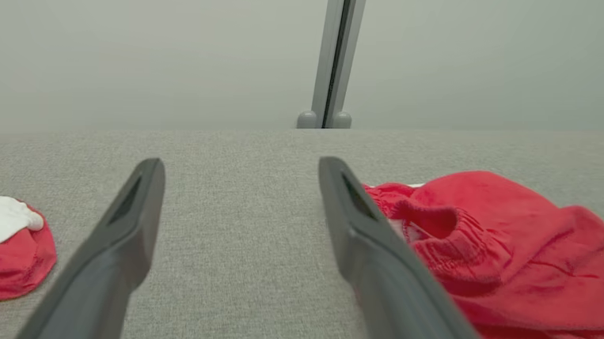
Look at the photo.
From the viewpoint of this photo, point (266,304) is 245 millimeters away.
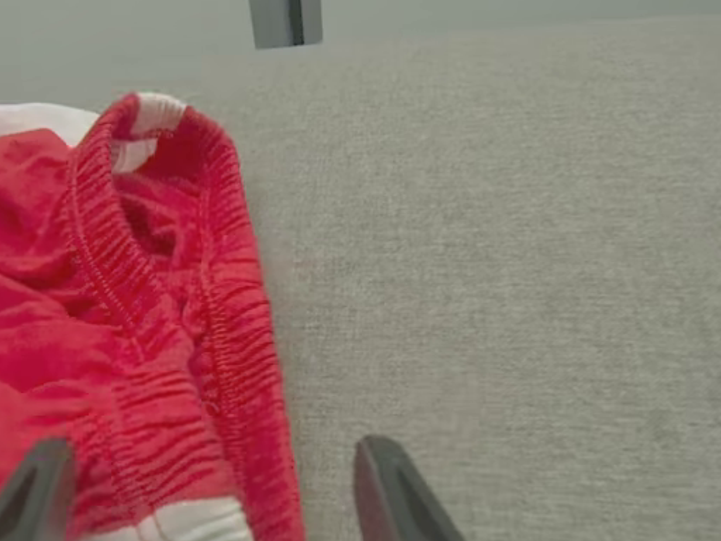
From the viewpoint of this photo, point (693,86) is 302 millimeters away.
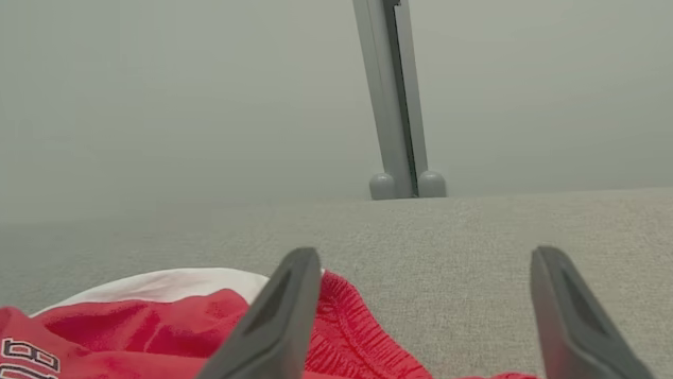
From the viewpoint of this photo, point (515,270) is 306 millimeters away.
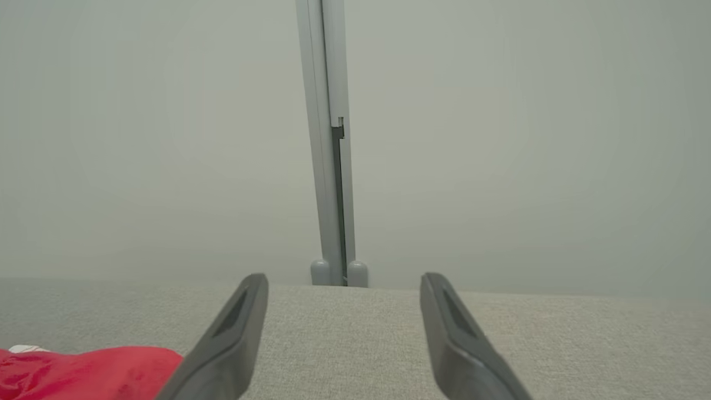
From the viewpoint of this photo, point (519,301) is 358 millimeters away.
